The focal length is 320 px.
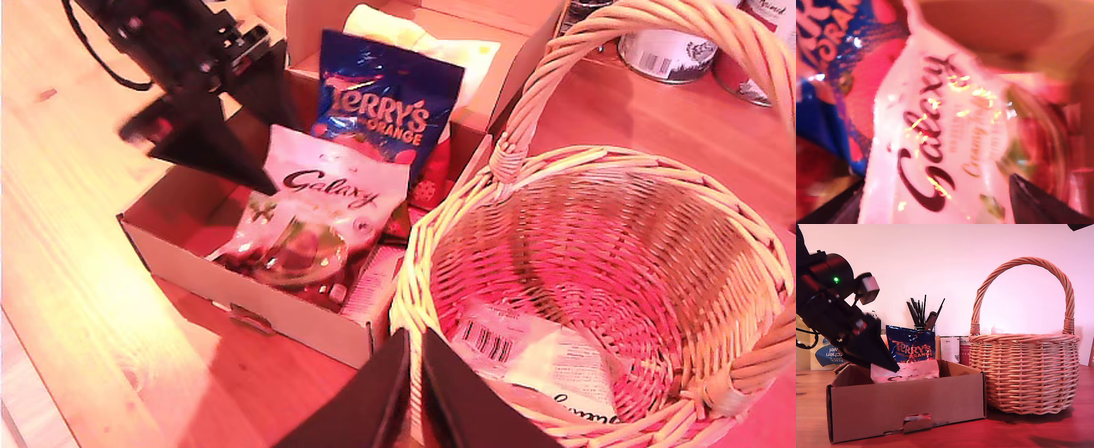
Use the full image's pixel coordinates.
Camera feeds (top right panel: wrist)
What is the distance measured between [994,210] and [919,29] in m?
0.094

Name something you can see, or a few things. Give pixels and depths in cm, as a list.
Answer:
- white Galaxy bag (938, 169): 14.1 cm

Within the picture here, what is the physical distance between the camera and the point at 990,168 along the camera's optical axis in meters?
0.151

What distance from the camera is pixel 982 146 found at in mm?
154

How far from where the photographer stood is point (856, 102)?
12.8 centimetres

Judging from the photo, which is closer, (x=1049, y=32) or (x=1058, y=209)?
(x=1058, y=209)

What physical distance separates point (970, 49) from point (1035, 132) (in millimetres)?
93

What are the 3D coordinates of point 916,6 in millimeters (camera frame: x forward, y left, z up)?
(210, 19, 68)

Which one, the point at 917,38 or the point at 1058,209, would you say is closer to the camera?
the point at 1058,209

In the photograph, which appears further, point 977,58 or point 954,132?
point 977,58

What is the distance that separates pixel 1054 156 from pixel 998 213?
0.051 meters

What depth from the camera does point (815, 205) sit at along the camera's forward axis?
17.4cm

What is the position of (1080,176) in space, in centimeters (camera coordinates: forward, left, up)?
(20.4, -8.3, -4.0)

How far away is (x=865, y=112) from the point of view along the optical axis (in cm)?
12.9

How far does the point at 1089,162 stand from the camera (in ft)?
0.661

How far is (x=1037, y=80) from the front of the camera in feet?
0.785

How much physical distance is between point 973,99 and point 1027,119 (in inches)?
1.27

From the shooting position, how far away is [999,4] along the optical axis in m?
0.206
